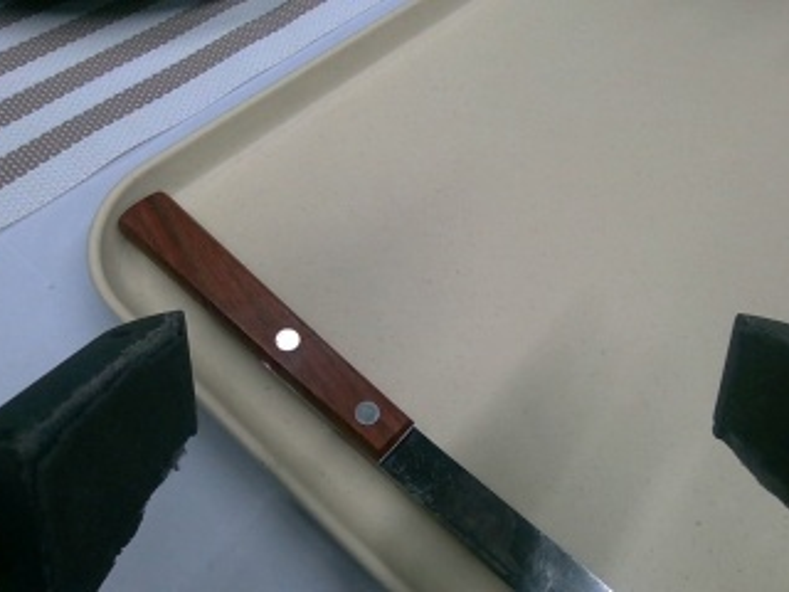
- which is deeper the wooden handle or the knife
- the wooden handle
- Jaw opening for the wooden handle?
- 1.3 cm
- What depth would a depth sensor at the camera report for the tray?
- 18.6 cm
